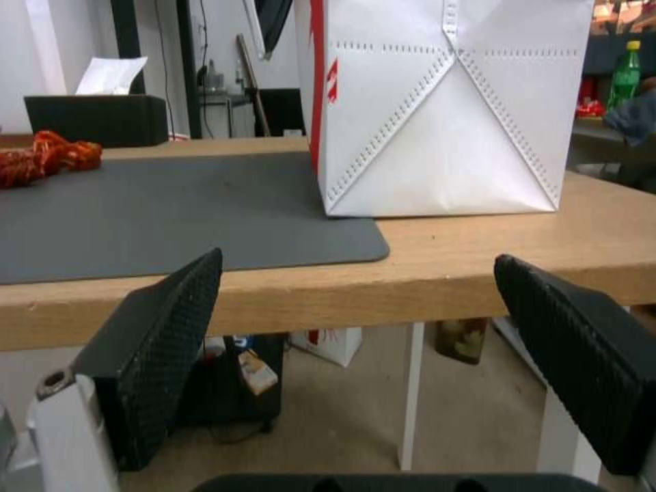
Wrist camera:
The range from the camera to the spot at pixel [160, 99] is 72.0cm.
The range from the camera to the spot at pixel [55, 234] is 25.0cm.
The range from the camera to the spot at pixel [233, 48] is 237.2cm.
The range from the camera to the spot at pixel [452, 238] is 23.8cm.
